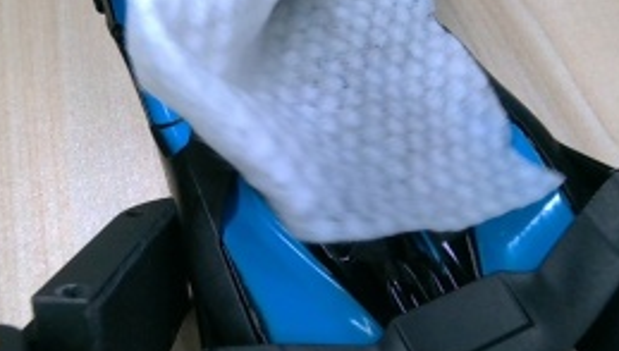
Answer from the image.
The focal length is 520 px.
I'd like the distance from the camera to the white embossed wipe at (x=338, y=84). [centimeters] Leave out the unit.
=> 7.9
How far is the white embossed wipe at (x=338, y=84) away from pixel (x=113, y=271) (centimeters)? Leave out the unit.
=> 4.1
Is it the case that pixel (x=123, y=299) is closer to the camera than pixel (x=96, y=139)?
=> yes
